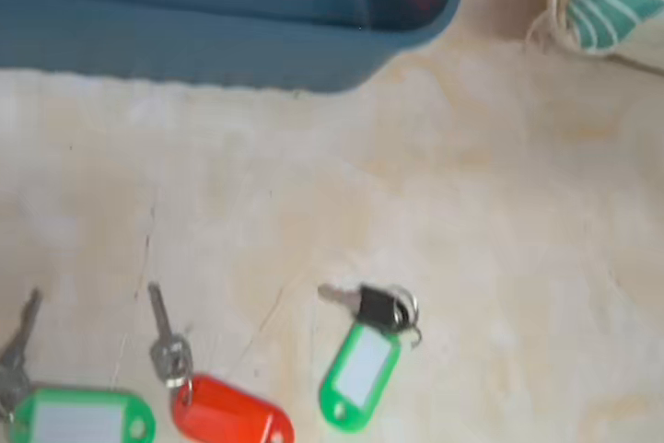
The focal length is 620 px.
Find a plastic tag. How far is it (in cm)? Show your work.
Pixel: (72, 424)
Endpoints: (9, 425), (155, 428)
Span in pixels = sqrt((155 - 9)^2 + (428 - 425)^2) = 146 px
True span: about 4.9 cm
Distance = focal length * true span / span in pixels = 620 * 4.9 / 146 = 20.8 cm
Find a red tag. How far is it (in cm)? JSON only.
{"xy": [226, 420], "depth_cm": 23.1}
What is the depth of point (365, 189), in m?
0.300
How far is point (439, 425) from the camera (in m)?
0.265
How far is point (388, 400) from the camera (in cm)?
26.1
